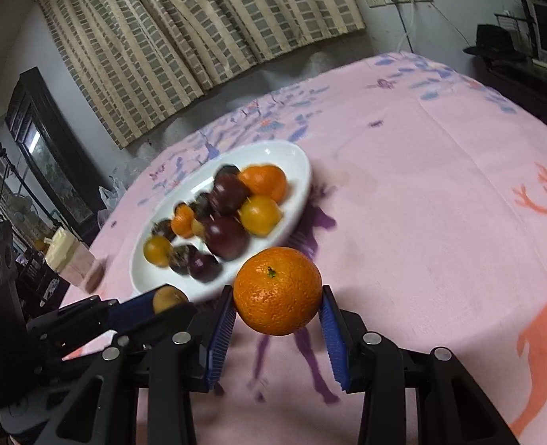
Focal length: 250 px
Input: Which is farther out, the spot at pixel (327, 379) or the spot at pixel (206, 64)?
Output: the spot at pixel (206, 64)
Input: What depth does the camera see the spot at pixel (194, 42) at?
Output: roughly 82.1 centimetres
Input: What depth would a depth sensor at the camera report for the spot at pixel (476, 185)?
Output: roughly 15.9 centimetres
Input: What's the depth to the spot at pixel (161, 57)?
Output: roughly 80.8 centimetres
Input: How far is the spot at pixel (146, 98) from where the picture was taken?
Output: roughly 107.0 centimetres
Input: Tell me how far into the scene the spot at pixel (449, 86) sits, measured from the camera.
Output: roughly 27.7 centimetres
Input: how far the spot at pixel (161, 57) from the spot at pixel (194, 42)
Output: roughly 16.0 centimetres
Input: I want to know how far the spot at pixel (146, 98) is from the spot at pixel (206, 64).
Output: roughly 43.0 centimetres
